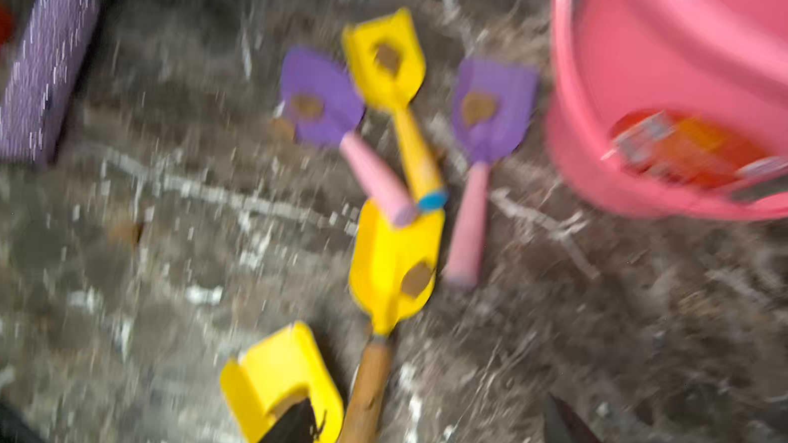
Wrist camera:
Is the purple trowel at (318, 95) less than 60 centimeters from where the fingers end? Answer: yes
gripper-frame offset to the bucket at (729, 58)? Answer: right: 11.4 centimeters / up: 8.4 centimeters / forward: 7.8 centimeters
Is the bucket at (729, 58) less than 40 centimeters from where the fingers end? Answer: yes
